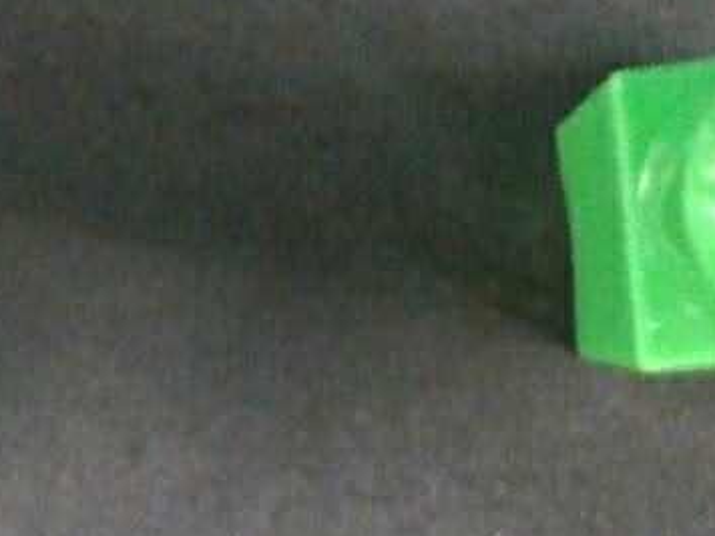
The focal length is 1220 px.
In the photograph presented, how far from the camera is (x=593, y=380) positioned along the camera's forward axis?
0.16 m

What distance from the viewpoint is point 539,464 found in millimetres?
161

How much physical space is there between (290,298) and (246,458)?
0.02 m

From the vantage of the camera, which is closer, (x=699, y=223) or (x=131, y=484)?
(x=699, y=223)

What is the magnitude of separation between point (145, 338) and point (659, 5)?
8.1cm

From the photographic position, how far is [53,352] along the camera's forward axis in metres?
0.16

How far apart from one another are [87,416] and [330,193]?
0.144 feet

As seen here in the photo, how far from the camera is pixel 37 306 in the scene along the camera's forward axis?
164mm

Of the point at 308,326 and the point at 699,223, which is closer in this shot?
the point at 699,223

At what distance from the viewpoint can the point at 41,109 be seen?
6.48 inches

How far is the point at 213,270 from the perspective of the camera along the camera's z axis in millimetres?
163

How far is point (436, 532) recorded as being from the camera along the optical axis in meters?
0.16

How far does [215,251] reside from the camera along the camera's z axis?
6.43 inches

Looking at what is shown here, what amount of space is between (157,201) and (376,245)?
30 mm

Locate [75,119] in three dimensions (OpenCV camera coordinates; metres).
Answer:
(-0.038, -0.020, 0.164)

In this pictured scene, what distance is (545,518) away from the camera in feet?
0.53

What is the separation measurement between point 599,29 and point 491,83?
16 mm

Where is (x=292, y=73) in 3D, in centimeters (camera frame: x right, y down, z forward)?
(-0.9, -2.6, 16.4)

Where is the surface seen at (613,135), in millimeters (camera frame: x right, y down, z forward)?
(26, -14, 126)

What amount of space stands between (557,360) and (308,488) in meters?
0.04

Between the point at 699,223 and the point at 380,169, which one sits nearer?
the point at 699,223
